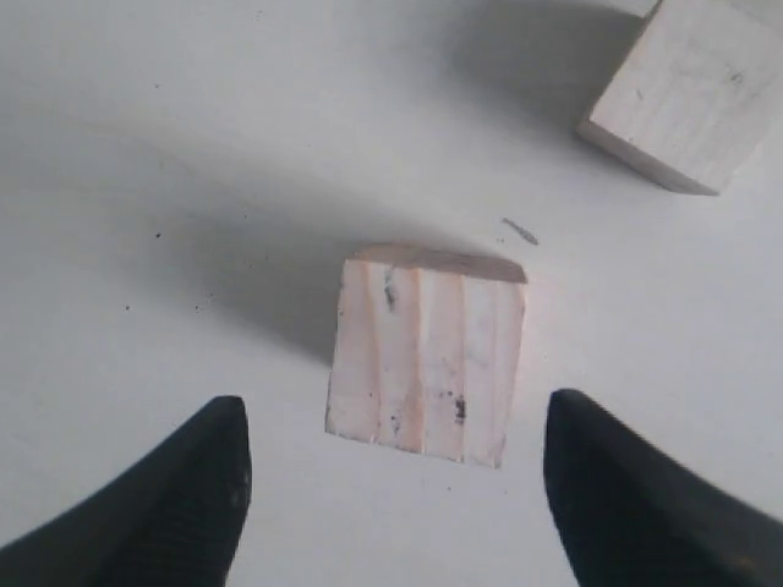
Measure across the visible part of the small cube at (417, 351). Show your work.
Actual size ≈ 4.8 cm
Opposite edges: (337, 340), (517, 366)
Apparent size = √((517 - 337)² + (366 - 340)²) = 182 px
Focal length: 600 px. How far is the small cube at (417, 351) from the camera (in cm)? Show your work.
Depth = focal length · actual size / apparent size = 600 · 4.8 / 182 = 15.8 cm
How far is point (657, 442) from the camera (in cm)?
20.1
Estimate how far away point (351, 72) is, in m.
0.206
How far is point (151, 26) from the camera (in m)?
0.218
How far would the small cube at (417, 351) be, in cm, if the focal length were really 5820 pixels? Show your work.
Depth = focal length · actual size / apparent size = 5820 · 4.8 / 182 = 153.5 cm
